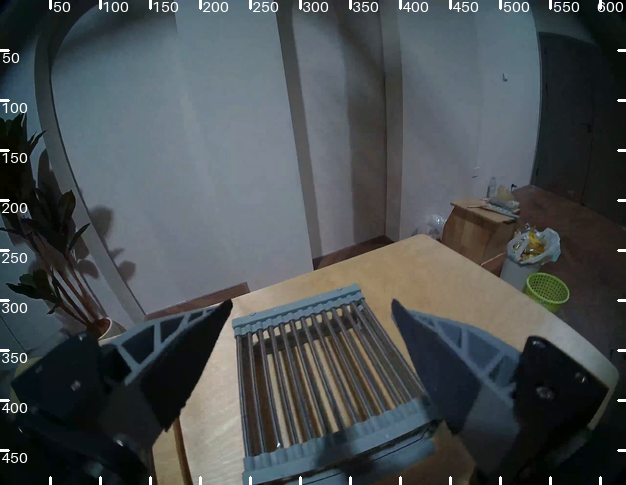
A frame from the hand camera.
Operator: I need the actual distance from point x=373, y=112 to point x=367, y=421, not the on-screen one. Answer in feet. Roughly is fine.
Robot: 6 ft
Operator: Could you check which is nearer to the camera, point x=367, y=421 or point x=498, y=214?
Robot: point x=367, y=421
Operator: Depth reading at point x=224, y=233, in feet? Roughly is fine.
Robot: 5 ft
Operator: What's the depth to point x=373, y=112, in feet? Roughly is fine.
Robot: 5 ft
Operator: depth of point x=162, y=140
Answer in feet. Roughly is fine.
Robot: 4 ft
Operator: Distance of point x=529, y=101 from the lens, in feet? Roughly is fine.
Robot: 7 ft
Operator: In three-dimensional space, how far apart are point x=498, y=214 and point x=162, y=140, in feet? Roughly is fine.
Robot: 7 ft
